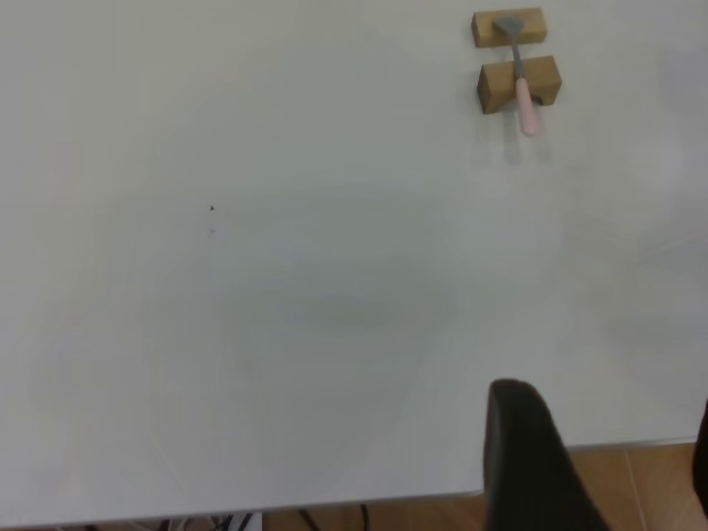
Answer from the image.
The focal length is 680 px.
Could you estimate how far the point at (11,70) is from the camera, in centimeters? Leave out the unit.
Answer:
60.4
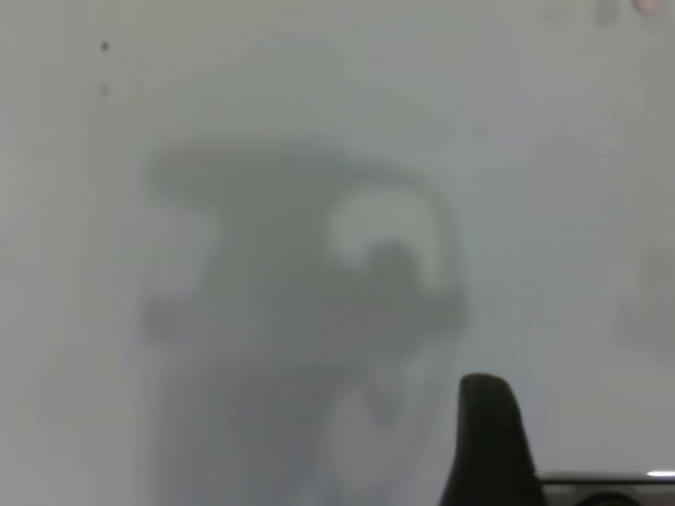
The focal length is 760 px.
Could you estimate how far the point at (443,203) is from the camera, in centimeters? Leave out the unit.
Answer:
38.8
